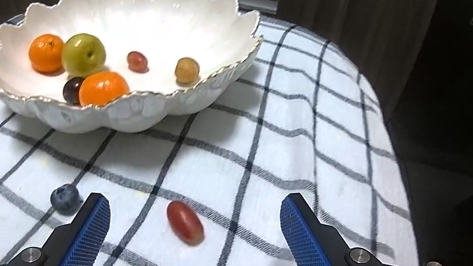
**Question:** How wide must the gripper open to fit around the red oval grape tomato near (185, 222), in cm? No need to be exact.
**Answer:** It's about 2 cm across.

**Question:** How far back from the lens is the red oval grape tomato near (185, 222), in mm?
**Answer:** Somewhere near 166 mm.

